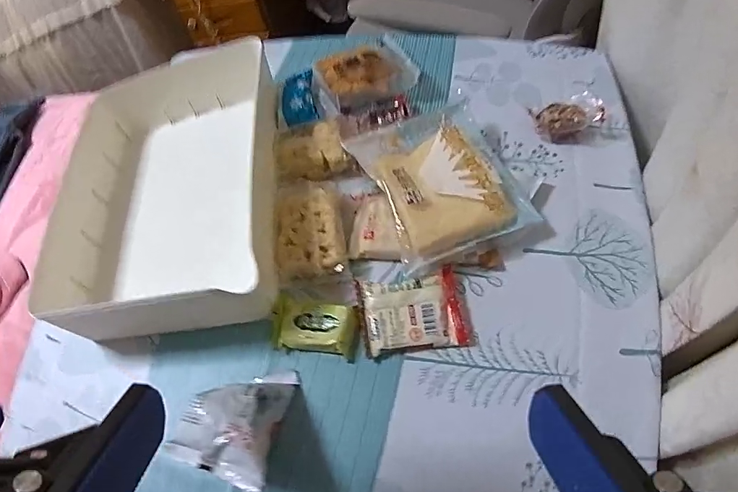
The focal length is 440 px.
From the camera's view, does putting your hand on the left side of the small blue packet at column 298, row 97 and pushing move the small blue packet at column 298, row 97 toward the red-edged white packet at column 413, row 318?
Yes
After a left-right mirror of this image, would the part of the white bin at column 178, row 195 sit in the left or right half?
Right
Of two statements, 'the white bin at column 178, row 195 is left of the centre' and 'the white bin at column 178, row 195 is right of the centre', which is true, the second or the first?
The first
Which of the small blue packet at column 298, row 97 or the red-edged white packet at column 413, row 318 leaves more empty space between itself and the top of the image?
The red-edged white packet
Between the claim that the red-edged white packet at column 413, row 318 is further left than the small blue packet at column 298, row 97 and the claim that the small blue packet at column 298, row 97 is further left than the red-edged white packet at column 413, row 318, which is correct, the first claim or the second claim?
The second claim
